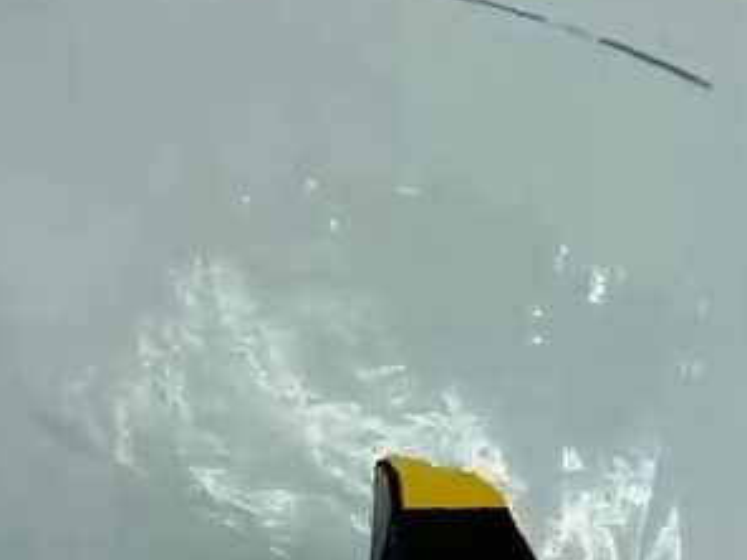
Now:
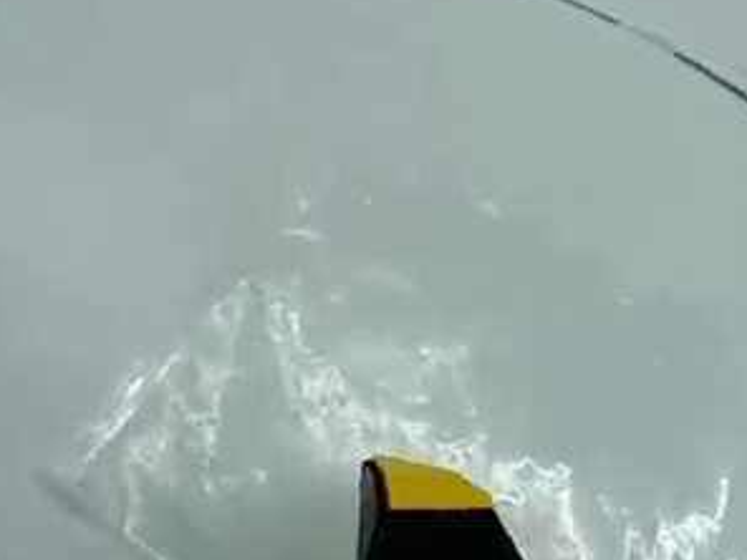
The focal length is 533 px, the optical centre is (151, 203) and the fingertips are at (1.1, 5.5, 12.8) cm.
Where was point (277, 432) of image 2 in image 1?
[251, 419]
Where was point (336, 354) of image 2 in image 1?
[303, 349]
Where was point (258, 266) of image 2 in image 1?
[227, 273]
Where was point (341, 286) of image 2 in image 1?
[304, 285]
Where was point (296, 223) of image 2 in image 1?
[259, 232]
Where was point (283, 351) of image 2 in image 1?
[255, 348]
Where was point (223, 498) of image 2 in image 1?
[209, 491]
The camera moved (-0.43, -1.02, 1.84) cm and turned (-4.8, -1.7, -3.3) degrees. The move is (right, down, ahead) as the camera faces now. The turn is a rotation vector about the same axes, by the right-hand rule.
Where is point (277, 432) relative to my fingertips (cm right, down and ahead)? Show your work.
In image 1: (251, 419)
Lens distortion: significant, but it mostly cancels in the depth
Without the rotation = (251, 419) rotated by (4.8, 1.7, 3.3) degrees = (253, 375)
Parallax in y = 375 - 432 = -57 px
Pixels from centre = 375 - 203 = 172 px
Depth = (focal length * move down - pixels from centre * move ahead) / parallax = (533 * (-1.02) - 172 * 1.84) / (-57) = (-543.66 - 316.48) / (-57) = -860.14 / (-57) = 15.1 cm
Right of the camera ≈ 3.9 cm
Down from the camera ≈ 7.1 cm
Offset = (right, down, depth) - fingertips = (3.9, 7.1, 15.1) - (1.1, 5.5, 12.8) = (2.8, 1.6, 2.3) cm
Between the fingers? no
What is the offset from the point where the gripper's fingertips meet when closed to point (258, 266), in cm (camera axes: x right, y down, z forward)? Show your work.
In image 1: (227, 273)
Lens distortion: small
Without the rotation = (227, 273) rotated by (4.8, 1.7, 3.3) degrees = (240, 233)
Parallax in y = 233 - 266 = -33 px
Pixels from centre = 233 - 203 = 30 px
Depth = (focal length * move down - pixels from centre * move ahead) / parallax = (533 * (-1.02) - 30 * 1.84) / (-33) = (-543.66 - 55.2) / (-33) = -598.86 / (-33) = 18.1 cm
Right of the camera = (x - centre x) * depth / focal length = (258 - 151) * 18.1 / 533 = 3.6 cm
Down from the camera = (y - centre y) * depth / focal length = (266 - 203) * 18.1 / 533 = 2.1 cm
Offset = (right, down, depth) - fingertips = (3.6, 2.1, 18.1) - (1.1, 5.5, 12.8) = (2.5, -3.4, 5.3) cm
Between the fingers? no
